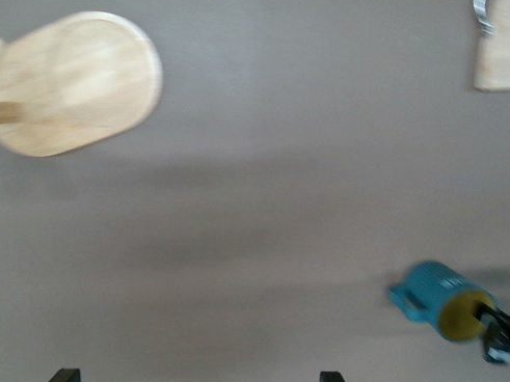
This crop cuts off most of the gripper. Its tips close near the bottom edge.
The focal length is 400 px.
Check the wrist cam and decide if the hand goes up or down to aim at the rack at column 69, row 80. up
Can you see if the rack at column 69, row 80 is left of the fingertips? yes
Along the line the hand is pointing, how far ahead of the fingertips does the rack at column 69, row 80 lie? Answer in centimetres. Just the number. 32.4
